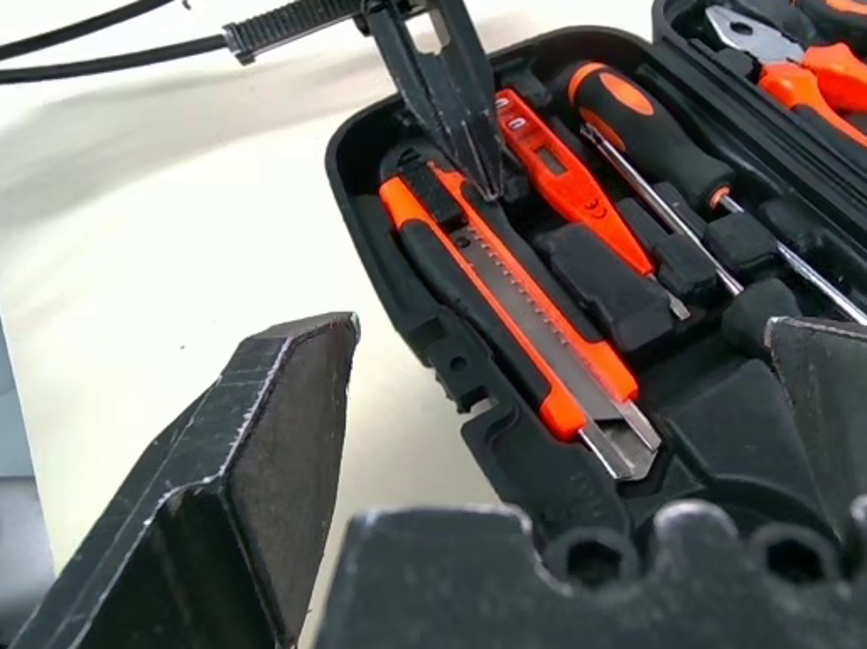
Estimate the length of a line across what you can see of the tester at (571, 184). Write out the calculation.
Real span ≈ 1.9 cm
Edges: (549, 205), (587, 170)
Span in pixels = √((587 − 549)² + (205 − 170)²) = 52 px
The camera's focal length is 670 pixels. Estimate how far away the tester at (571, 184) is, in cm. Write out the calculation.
Depth = focal length × real span ÷ span in pixels = 670 × 1.9 ÷ 52 = 24.5 cm
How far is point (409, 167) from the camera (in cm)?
24.7
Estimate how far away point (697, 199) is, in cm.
23.1
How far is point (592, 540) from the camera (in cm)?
5.2
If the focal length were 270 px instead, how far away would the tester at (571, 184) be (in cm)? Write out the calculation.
Depth = focal length × real span ÷ span in pixels = 270 × 1.9 ÷ 52 = 9.9 cm
